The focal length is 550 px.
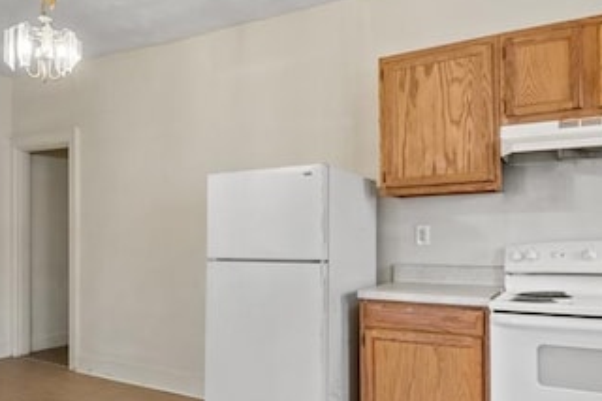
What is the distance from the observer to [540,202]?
2988mm

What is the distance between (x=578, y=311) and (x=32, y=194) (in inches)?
199

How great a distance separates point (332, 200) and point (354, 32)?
1.37 meters

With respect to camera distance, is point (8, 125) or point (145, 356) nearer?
point (145, 356)

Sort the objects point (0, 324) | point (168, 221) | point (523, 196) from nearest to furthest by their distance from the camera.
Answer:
point (523, 196), point (168, 221), point (0, 324)

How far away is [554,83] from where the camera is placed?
2707mm

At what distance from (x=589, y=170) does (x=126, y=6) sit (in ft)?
9.81

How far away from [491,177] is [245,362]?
158 centimetres

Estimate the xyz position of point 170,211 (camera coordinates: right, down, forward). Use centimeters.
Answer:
(-105, 10, 433)

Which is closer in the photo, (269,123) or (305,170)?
(305,170)

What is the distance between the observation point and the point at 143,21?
13.1ft

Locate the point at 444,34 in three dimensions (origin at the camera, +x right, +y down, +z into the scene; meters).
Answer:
(0.83, -0.96, 3.34)

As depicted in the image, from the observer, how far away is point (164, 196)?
172 inches

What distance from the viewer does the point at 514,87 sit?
2.79 meters

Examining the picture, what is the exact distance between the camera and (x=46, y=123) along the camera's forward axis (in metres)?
5.10

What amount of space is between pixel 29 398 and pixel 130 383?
0.80 meters

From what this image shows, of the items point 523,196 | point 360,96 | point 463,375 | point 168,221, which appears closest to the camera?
point 463,375

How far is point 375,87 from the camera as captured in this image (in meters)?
3.51

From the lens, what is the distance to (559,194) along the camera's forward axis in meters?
2.95

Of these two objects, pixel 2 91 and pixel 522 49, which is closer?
pixel 522 49

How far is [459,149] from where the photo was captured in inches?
113

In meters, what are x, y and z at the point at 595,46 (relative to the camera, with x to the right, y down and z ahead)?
(1.32, -0.69, 2.63)

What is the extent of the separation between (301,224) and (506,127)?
3.58ft
